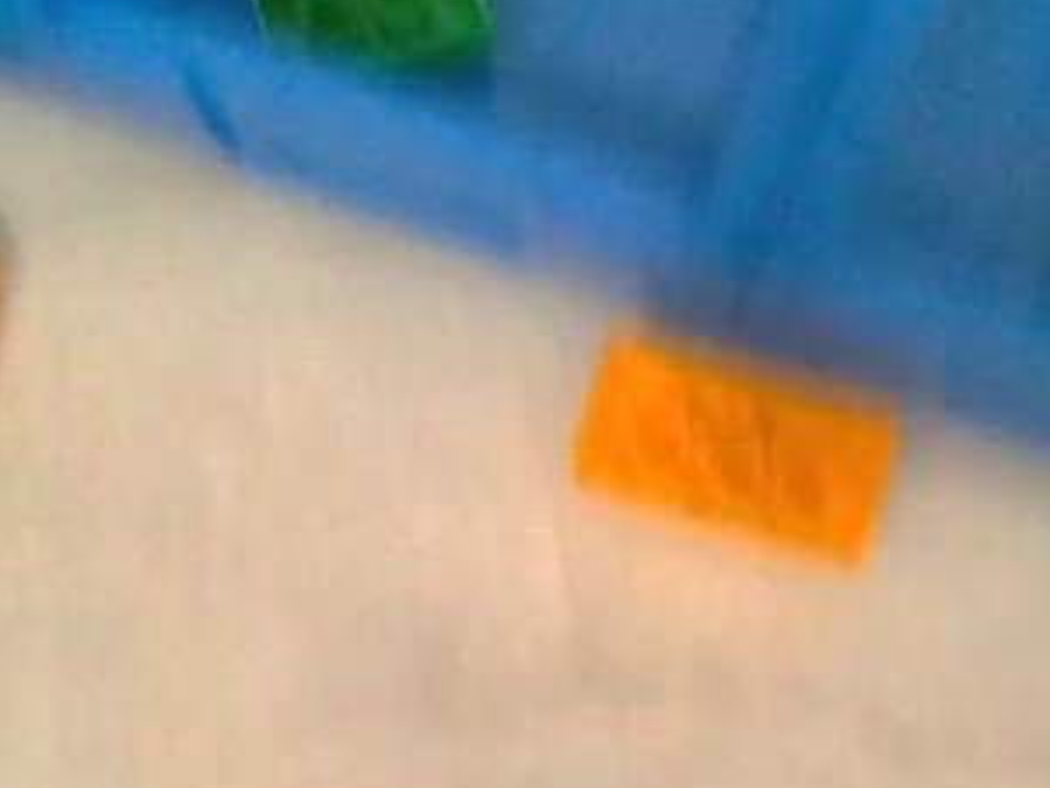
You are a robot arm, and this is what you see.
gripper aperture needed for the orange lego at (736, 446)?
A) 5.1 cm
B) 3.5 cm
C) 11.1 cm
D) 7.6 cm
B) 3.5 cm
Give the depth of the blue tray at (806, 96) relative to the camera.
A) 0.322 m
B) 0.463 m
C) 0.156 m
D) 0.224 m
D) 0.224 m
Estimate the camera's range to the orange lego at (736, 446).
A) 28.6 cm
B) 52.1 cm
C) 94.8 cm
A) 28.6 cm
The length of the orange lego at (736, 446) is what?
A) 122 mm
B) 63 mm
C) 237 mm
B) 63 mm
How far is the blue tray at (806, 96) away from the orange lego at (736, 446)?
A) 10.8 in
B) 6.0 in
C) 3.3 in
C) 3.3 in
